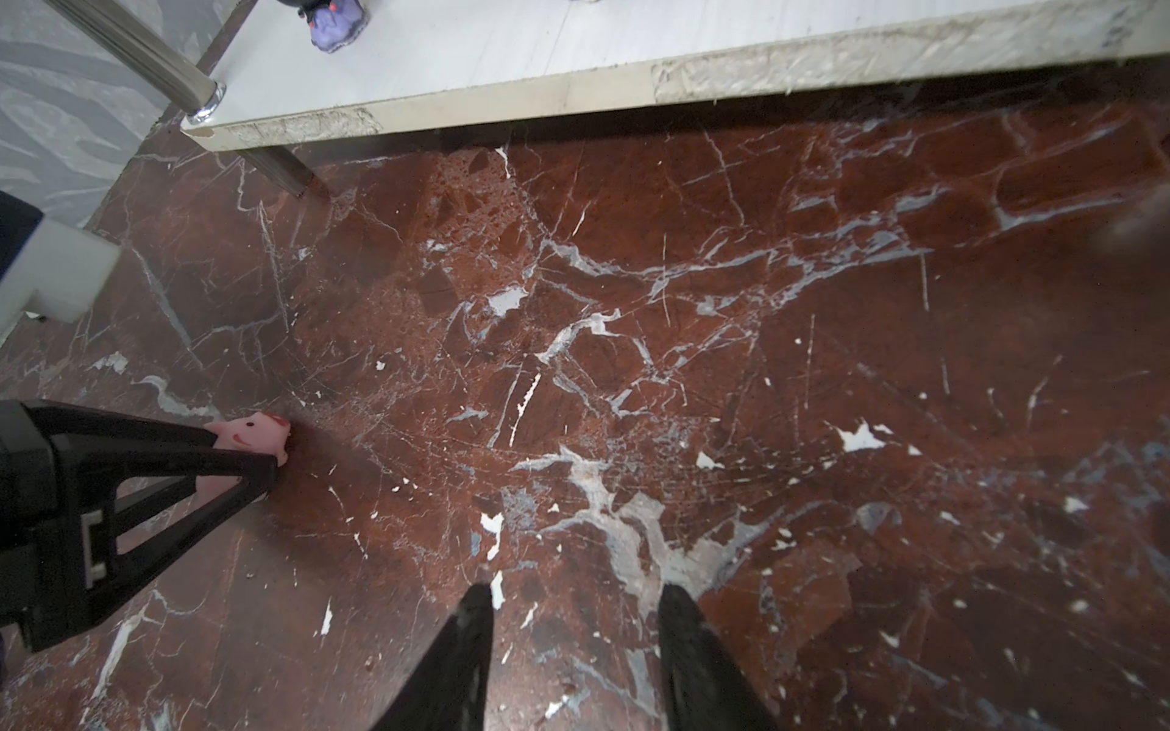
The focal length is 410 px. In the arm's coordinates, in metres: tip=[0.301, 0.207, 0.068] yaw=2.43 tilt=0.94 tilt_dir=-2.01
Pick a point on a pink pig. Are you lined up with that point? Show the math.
Pink pig: at (258, 432)
Going straight down, the gripper lands at: (630, 592)
Offset right in the picture: about -0.185 m
Offset up in the picture: about 0.064 m
Picture right, in the arm's axes = (cos(yaw), sin(yaw)) = (cos(2.43), sin(2.43)) = (-0.757, 0.653)
Picture up, in the arm's axes = (-sin(yaw), cos(yaw)) = (-0.653, -0.757)
Move = offset right * picture right + offset up * picture up = -0.185 * (-0.757, 0.653) + 0.064 * (-0.653, -0.757) = (0.098, -0.169) m
New position = tip + move = (0.301, 0.207) + (0.098, -0.169) = (0.399, 0.038) m
Distance to move = sqrt(0.098^2 + (-0.169)^2) = 0.195 m
Lined up (within 0.02 m)? 0.195 >= 0.02, so no
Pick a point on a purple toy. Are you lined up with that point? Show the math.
Purple toy: at (331, 24)
Going straight down, the gripper lands at: (630, 592)
Offset right in the picture: about -0.125 m
Offset up in the picture: about 0.245 m
Picture right, in the arm's axes = (cos(yaw), sin(yaw)) = (cos(2.43), sin(2.43)) = (-0.757, 0.653)
Picture up, in the arm's axes = (-sin(yaw), cos(yaw)) = (-0.653, -0.757)
Move = offset right * picture right + offset up * picture up = -0.125 * (-0.757, 0.653) + 0.245 * (-0.653, -0.757) = (-0.065, -0.267) m
New position = tip + move = (0.301, 0.207) + (-0.065, -0.267) = (0.236, -0.060) m
Distance to move = sqrt((-0.065)^2 + (-0.267)^2) = 0.275 m
Lined up (within 0.02 m)? 0.275 >= 0.02, so no
